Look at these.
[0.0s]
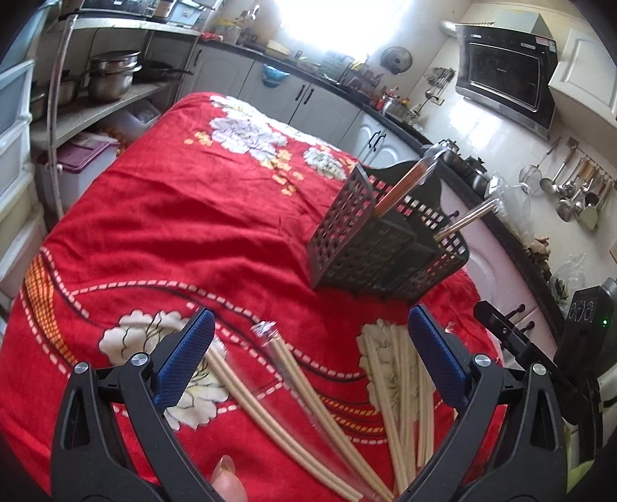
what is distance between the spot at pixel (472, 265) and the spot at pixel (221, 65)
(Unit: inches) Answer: 68.0 inches
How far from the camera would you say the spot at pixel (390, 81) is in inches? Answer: About 67.7 inches.
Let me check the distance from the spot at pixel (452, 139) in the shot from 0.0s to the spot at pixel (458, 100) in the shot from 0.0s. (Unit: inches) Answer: About 15.1 inches, straight-line.
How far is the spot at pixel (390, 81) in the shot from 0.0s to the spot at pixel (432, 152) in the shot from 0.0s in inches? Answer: My estimate is 90.9 inches.
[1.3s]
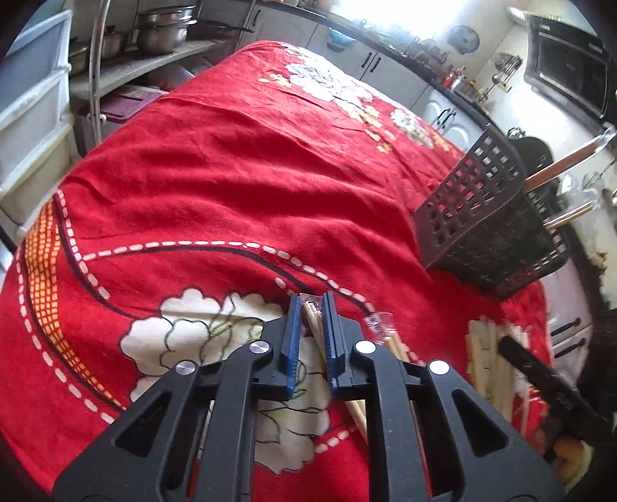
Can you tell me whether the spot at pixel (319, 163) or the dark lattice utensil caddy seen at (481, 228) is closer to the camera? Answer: The dark lattice utensil caddy seen at (481, 228) is nearer the lens.
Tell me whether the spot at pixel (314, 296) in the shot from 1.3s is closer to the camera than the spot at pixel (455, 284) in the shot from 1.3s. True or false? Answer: True
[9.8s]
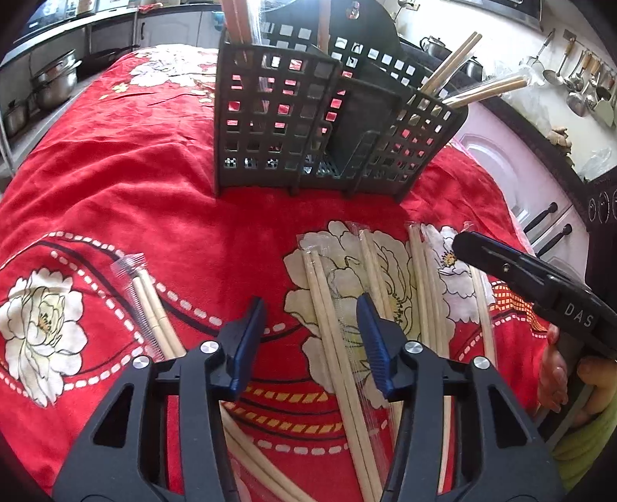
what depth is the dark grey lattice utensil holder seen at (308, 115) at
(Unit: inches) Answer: Roughly 5.0 inches from the viewpoint.
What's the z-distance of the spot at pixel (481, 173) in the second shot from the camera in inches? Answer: Roughly 5.7 inches.
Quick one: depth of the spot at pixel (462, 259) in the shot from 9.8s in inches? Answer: Close to 5.0 inches.
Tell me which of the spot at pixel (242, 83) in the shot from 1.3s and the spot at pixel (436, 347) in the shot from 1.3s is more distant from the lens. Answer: It's the spot at pixel (242, 83) in the shot from 1.3s.
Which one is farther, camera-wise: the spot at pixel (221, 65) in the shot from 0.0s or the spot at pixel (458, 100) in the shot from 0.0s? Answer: My answer is the spot at pixel (458, 100) in the shot from 0.0s.
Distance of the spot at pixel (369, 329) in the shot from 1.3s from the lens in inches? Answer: Approximately 5.2 inches.
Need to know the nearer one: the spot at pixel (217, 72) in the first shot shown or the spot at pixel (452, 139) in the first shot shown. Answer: The spot at pixel (217, 72) in the first shot shown is the nearer one.
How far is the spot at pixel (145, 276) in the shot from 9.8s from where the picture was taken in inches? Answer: The spot at pixel (145, 276) in the shot from 9.8s sits about 4.4 inches away.
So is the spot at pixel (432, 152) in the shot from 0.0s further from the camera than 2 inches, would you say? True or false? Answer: True
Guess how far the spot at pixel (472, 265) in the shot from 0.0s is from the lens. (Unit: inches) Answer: The camera is 24.1 inches from the spot at pixel (472, 265) in the shot from 0.0s.
